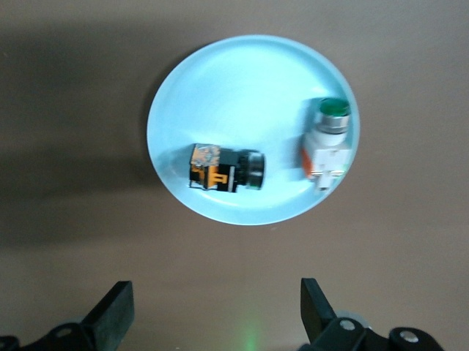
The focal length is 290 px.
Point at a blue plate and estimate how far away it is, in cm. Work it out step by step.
Position in the image: (220, 81)
Edge pixels: (146, 130), (359, 130)
Size in pixels = 359 - 146 = 213 px
True size: about 18.4 cm
Depth = focal length * true size / size in pixels = 290 * 18.4 / 213 = 25.1 cm
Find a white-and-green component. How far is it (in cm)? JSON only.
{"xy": [327, 145], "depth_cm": 23.7}
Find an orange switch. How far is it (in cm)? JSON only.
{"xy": [225, 169], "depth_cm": 24.5}
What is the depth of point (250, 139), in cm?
26.7
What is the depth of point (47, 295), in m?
0.403
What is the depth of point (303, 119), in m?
0.256
